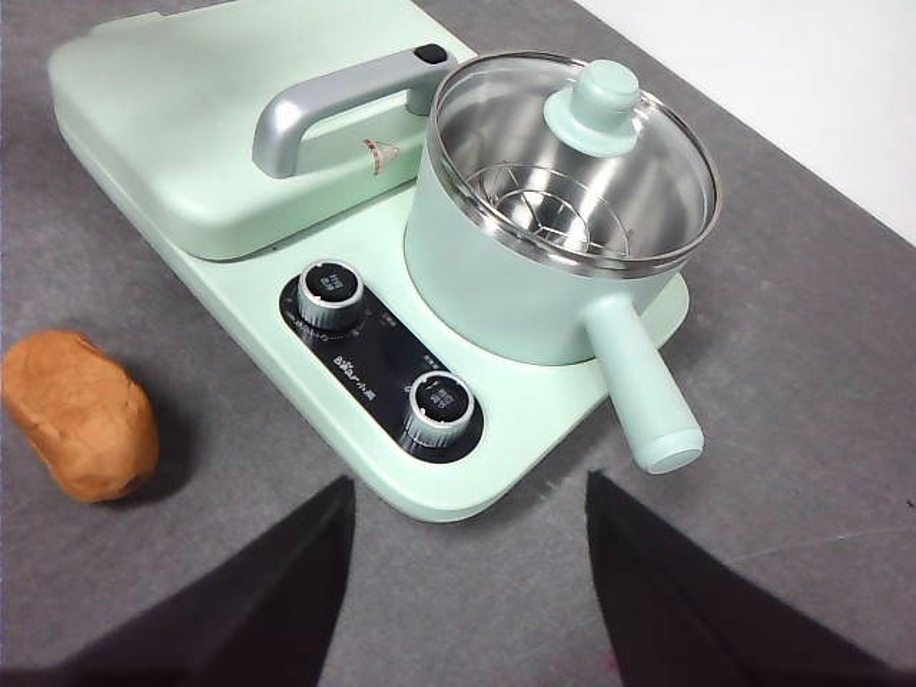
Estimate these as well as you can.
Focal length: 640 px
will need to grip the lid @ (567, 125), how wide is it
Answer: Approx. 3.8 in
Which one is less deep in the scene, the lid @ (567, 125) or the nudged handle @ (415, 70)?
Answer: The lid
What distance separates the potato from the camera?
Answer: Approx. 11.6 in
